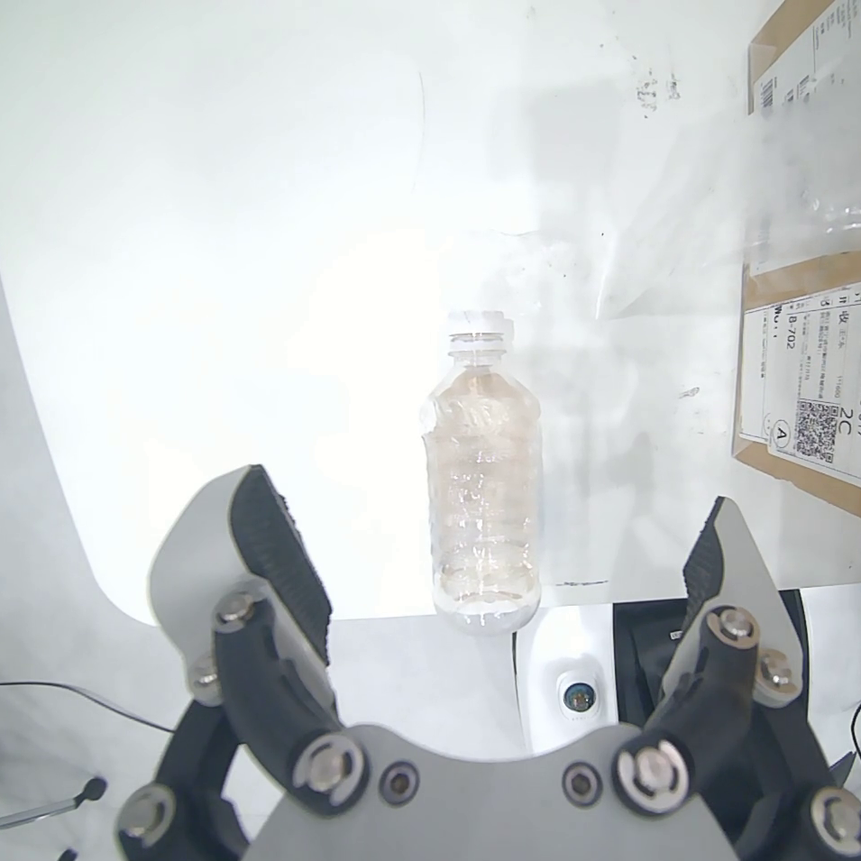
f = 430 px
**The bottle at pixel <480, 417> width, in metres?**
0.066 m

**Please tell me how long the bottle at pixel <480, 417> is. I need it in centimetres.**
18.3 cm

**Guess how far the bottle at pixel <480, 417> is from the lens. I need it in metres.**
0.236 m

